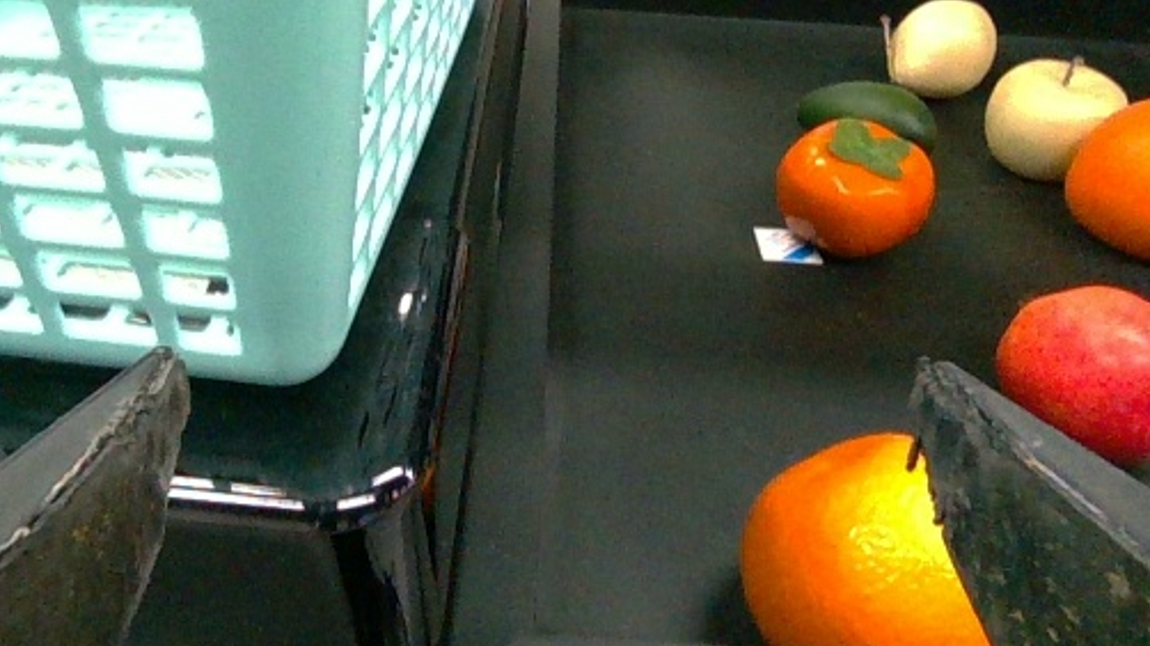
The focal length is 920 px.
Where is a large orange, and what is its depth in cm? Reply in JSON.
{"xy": [1132, 184], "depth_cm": 53.1}
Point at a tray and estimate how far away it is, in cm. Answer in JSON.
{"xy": [674, 367], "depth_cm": 47.6}
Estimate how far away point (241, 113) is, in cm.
15.4
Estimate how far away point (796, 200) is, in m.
0.540
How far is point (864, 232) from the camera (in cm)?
51.8
